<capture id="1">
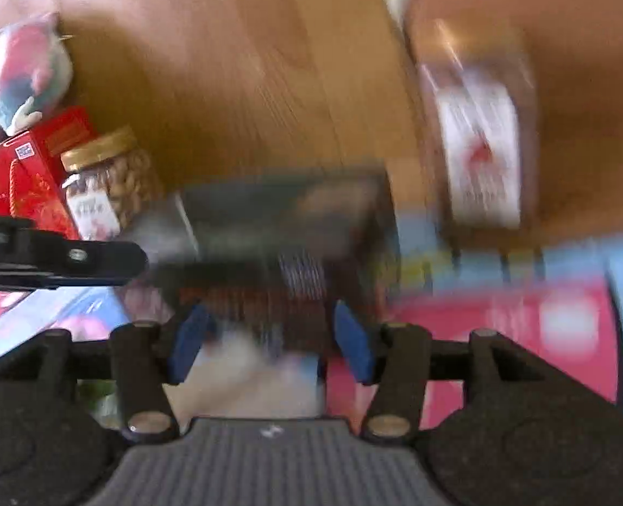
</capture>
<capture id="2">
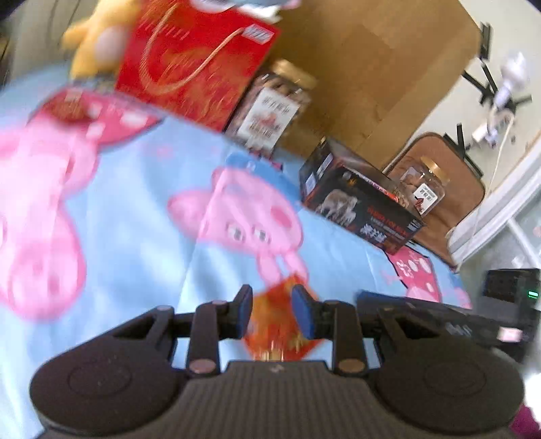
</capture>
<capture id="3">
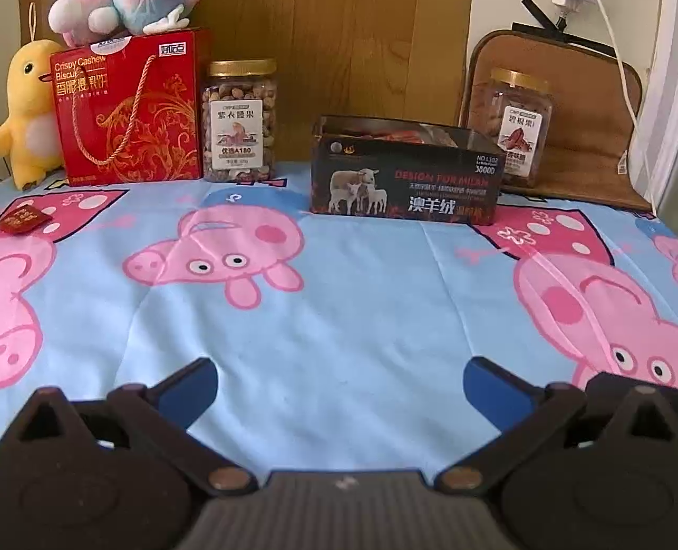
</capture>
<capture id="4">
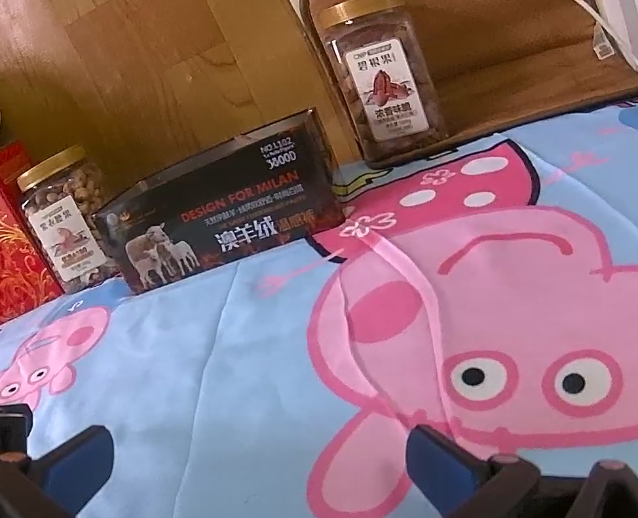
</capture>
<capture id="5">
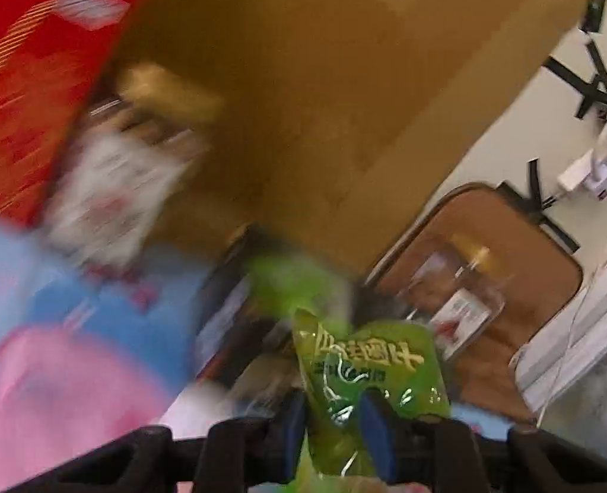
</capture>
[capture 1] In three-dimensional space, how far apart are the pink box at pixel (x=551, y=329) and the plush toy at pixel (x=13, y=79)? It comes to 569 millimeters.
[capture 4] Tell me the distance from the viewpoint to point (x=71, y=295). Roughly 511 millimeters.
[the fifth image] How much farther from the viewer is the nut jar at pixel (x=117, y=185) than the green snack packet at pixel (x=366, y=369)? It's 123 millimeters farther away.
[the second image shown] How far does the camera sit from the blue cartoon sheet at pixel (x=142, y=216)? The depth is 197 millimeters.
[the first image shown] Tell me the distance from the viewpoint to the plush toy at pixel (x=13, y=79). Close to 348 millimeters.
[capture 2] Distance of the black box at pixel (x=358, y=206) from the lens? Depth: 350 millimeters.
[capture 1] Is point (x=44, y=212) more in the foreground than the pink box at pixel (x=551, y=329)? no
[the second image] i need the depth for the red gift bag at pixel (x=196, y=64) Roughly 291 millimeters from the viewpoint.
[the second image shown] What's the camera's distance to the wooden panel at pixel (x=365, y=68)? 405 millimeters or so.
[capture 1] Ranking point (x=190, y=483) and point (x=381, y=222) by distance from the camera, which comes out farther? My answer is point (x=381, y=222).
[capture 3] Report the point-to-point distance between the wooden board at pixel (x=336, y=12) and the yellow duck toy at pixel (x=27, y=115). About 468 millimeters, straight-line.
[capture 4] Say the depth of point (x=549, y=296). 214 millimeters, roughly.
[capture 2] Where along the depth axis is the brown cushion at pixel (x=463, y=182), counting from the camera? It's about 564 millimeters away.
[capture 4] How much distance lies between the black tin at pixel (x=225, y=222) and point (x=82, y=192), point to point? 212 millimeters or so.
